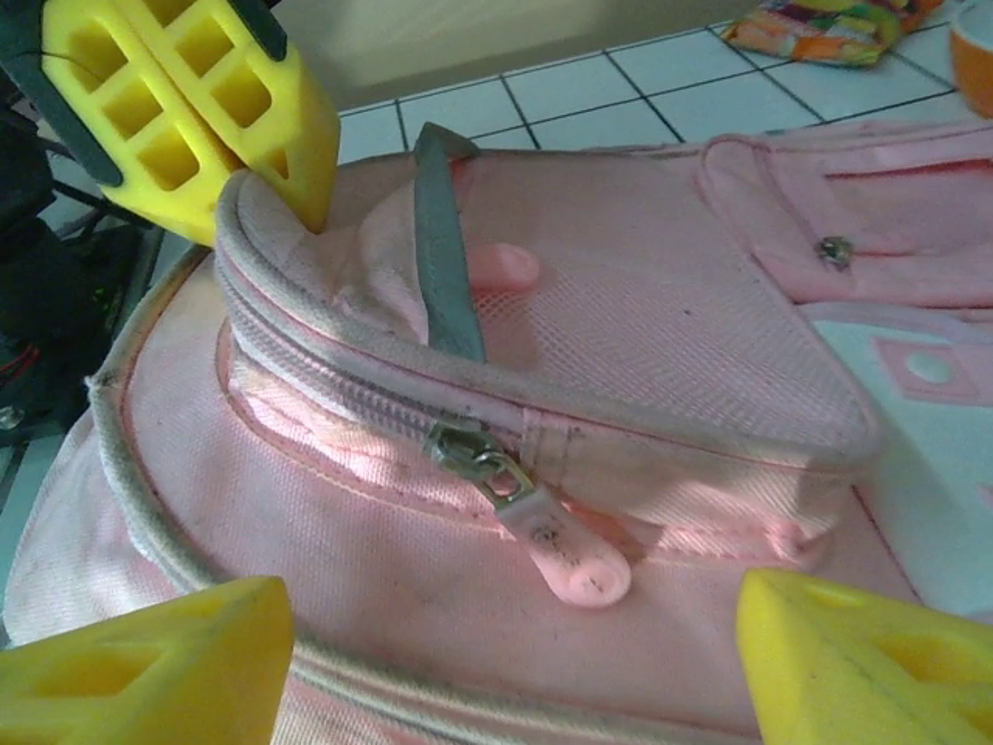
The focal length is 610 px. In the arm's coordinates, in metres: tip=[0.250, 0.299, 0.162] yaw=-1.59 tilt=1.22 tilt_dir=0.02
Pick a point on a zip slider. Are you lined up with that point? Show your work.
Zip slider: at (515, 497)
Where the gripper would land if lowered straight down: below the image
Gap right in the image ≈ 0.001 m
Gap up in the image ≈ 0.021 m
Image right, in the arm's axes = (cos(yaw), sin(yaw)) = (cos(-1.59), sin(-1.59)) = (-0.019, -1.000)
Image up, in the arm's axes = (-sin(yaw), cos(yaw)) = (1.000, -0.019)
Move = gap right × image right + gap up × image up = 0.001 × (-0.019, -1.000) + 0.021 × (1.000, -0.019) = (0.021, -0.001) m
Goal = tip + move = (0.250, 0.299) + (0.021, -0.001) = (0.271, 0.298) m
Length of the move = √(0.021² + (-0.001)²) = 0.021 m
Lined up (within 0.02 m)? 0.021 ≥ 0.02, so no
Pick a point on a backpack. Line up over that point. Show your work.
Backpack: at (512, 415)
Where the gripper would land if lowered straight down: below the image
Gap right in the image ≈ 0.001 m
Gap up in the image ≈ 0.030 m
Image right, in the arm's axes = (cos(yaw), sin(yaw)) = (cos(-1.59), sin(-1.59)) = (-0.019, -1.000)
Image up, in the arm's axes = (-sin(yaw), cos(yaw)) = (1.000, -0.019)
Move = gap right × image right + gap up × image up = 0.001 × (-0.019, -1.000) + 0.030 × (1.000, -0.019) = (0.030, -0.002) m
Goal = tip + move = (0.250, 0.299) + (0.030, -0.002) = (0.280, 0.297) m
Length of the move = √(0.030² + (-0.002)²) = 0.030 m
Already lined up (within 0.02 m)? 0.030 ≥ 0.02, so no
